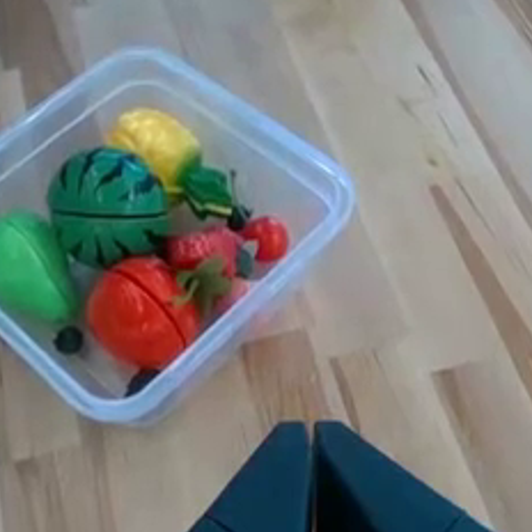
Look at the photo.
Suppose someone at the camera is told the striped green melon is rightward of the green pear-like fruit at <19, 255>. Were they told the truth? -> Yes
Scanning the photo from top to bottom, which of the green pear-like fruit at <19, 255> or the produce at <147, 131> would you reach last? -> The green pear-like fruit
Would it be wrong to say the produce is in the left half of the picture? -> No
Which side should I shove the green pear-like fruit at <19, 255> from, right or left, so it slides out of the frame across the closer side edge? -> Right
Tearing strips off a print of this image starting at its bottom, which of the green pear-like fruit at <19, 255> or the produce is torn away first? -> The green pear-like fruit
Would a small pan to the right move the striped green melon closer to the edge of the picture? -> Yes
